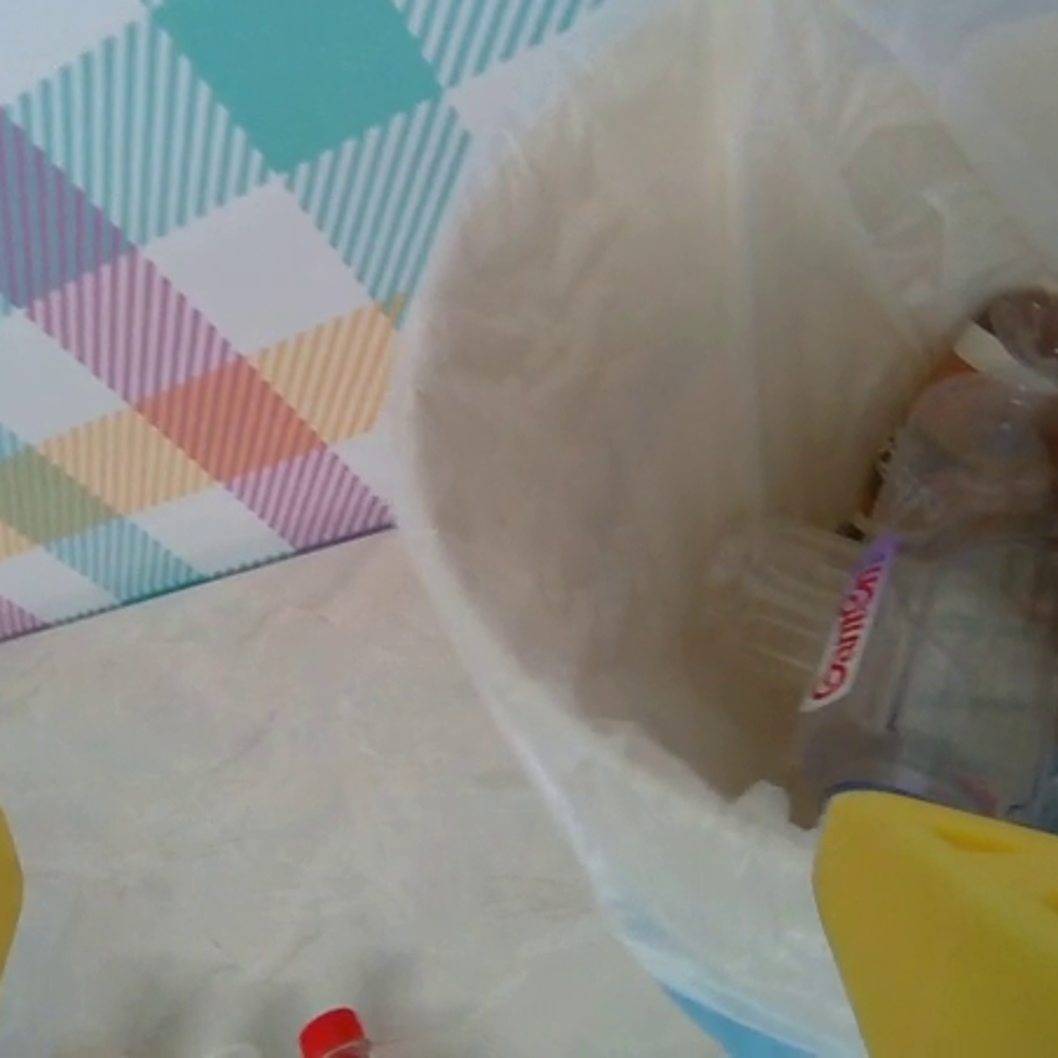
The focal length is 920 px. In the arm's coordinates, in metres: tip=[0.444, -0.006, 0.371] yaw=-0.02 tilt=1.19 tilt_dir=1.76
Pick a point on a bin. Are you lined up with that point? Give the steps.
Bin: pixel (719, 249)
Going straight down, the gripper lands at: (728, 1042)
Offset right in the image ≈ 0.050 m
Offset up in the image ≈ 0.225 m
Image right, in the arm's axes = (cos(yaw), sin(yaw)) = (cos(-0.02), sin(-0.02)) = (1.000, -0.020)
Image up, in the arm's axes = (-sin(yaw), cos(yaw)) = (0.020, 1.000)
Move = offset right * image right + offset up * image up = 0.050 * (1.000, -0.020) + 0.225 * (0.020, 1.000) = (0.055, 0.224) m
Goal = tip + move = (0.444, -0.006) + (0.055, 0.224) = (0.499, 0.218) m
Length of the move = sqrt(0.055^2 + 0.224^2) = 0.231 m
Lined up (within 0.02 m)? 0.231 >= 0.02, so no
